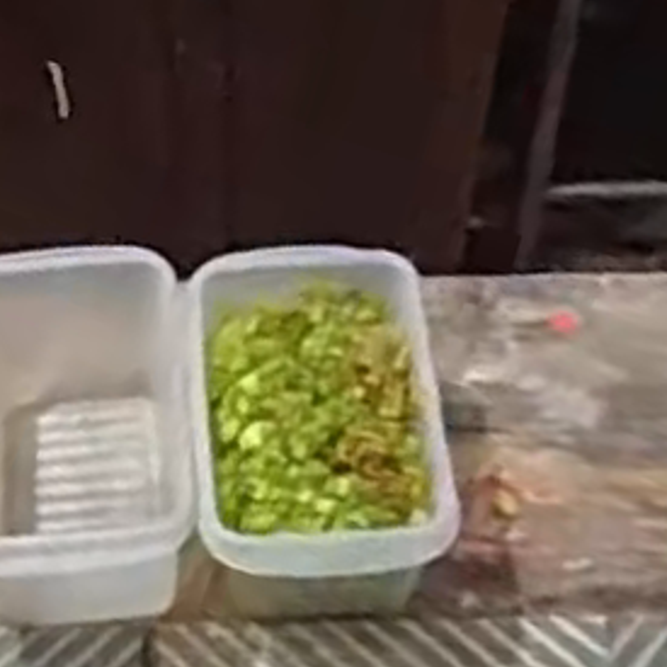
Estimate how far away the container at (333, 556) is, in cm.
69.4
